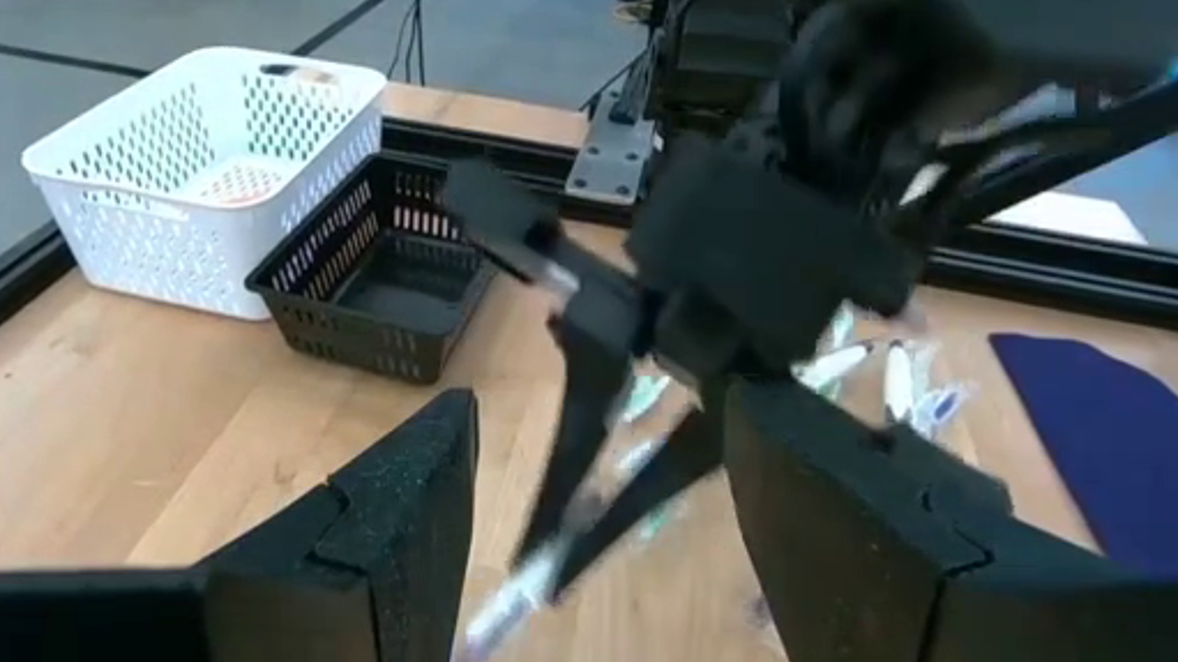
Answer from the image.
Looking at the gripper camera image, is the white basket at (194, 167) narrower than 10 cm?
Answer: No.
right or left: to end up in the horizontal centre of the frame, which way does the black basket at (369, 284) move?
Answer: right
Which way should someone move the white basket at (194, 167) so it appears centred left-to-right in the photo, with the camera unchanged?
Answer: right
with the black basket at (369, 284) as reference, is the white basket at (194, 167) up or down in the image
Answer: up
